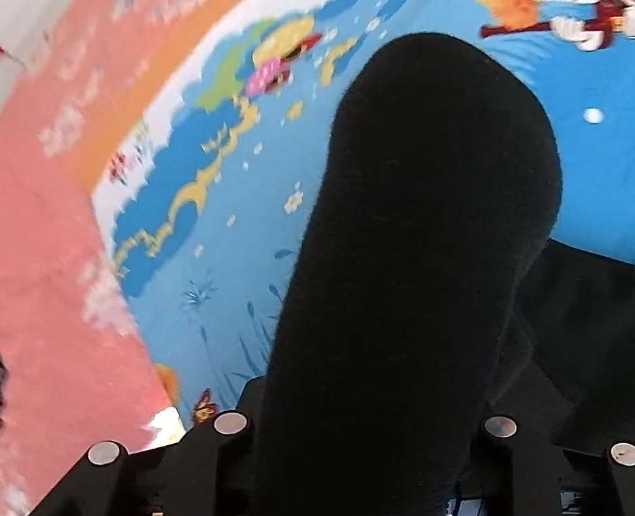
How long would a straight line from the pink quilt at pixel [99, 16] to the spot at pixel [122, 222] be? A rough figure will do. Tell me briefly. Approximately 825 millimeters.
